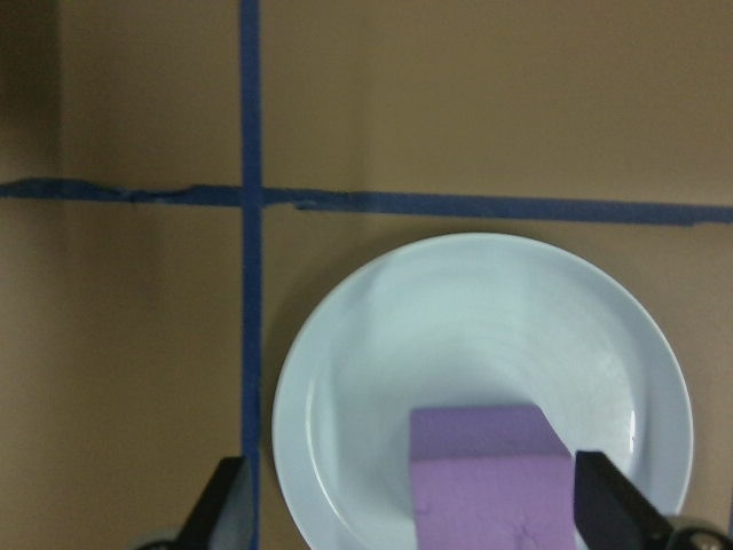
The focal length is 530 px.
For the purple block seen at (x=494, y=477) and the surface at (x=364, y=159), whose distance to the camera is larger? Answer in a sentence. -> Of the purple block seen at (x=494, y=477) and the surface at (x=364, y=159), the more remote from the camera is the surface at (x=364, y=159).
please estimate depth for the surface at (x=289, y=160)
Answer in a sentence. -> The estimated depth of the surface at (x=289, y=160) from the camera is 10.6in.
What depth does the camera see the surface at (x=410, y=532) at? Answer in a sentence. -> The depth of the surface at (x=410, y=532) is 11.2in.
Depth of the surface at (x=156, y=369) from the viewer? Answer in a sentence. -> Looking through the camera, the surface at (x=156, y=369) is about 11.4in away.
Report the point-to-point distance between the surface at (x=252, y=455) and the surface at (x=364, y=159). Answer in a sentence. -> In the real scene, the surface at (x=252, y=455) and the surface at (x=364, y=159) are separated by 6.7in, point to point.
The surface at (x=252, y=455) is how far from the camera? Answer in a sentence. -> The range from the camera to the surface at (x=252, y=455) is 11.3in.
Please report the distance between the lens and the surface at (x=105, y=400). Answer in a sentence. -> The estimated depth of the surface at (x=105, y=400) from the camera is 11.4in.
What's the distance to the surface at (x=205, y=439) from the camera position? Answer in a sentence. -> The surface at (x=205, y=439) has a depth from the camera of 11.5in.
